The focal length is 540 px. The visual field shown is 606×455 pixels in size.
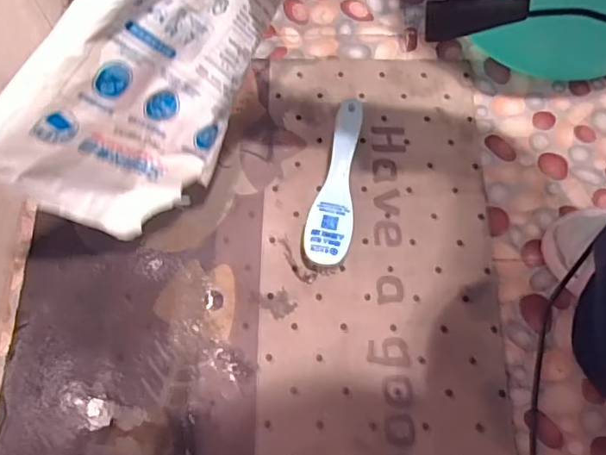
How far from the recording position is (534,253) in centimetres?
56.7

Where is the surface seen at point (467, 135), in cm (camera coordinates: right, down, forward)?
(19.1, -10.6, 63.0)

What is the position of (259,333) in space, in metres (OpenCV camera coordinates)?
(-0.043, 0.106, 0.533)

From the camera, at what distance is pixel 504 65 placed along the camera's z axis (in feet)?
2.17

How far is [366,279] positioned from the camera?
1.810 feet

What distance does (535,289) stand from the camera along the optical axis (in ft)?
1.81

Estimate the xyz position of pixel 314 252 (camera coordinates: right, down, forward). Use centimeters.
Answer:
(1.1, 2.5, 53.9)

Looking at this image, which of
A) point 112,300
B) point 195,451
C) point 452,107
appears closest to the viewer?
point 195,451

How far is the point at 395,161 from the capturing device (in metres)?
0.61

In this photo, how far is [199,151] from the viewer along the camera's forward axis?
50.0 cm

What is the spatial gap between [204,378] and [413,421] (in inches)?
8.02

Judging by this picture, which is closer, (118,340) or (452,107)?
(118,340)

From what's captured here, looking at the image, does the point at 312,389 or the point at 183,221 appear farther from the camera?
the point at 183,221

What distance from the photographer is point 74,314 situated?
53.5 centimetres

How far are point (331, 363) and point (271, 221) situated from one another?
163mm

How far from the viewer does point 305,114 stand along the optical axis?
634 mm

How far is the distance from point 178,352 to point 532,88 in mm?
511

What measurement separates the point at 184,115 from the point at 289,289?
0.660 feet

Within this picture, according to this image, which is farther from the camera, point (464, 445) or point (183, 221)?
point (183, 221)

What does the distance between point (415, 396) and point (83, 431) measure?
0.32 metres

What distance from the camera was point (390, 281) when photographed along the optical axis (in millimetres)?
549

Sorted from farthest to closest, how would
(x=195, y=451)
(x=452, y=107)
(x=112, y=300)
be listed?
(x=452, y=107), (x=112, y=300), (x=195, y=451)

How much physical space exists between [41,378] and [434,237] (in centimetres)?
42.0
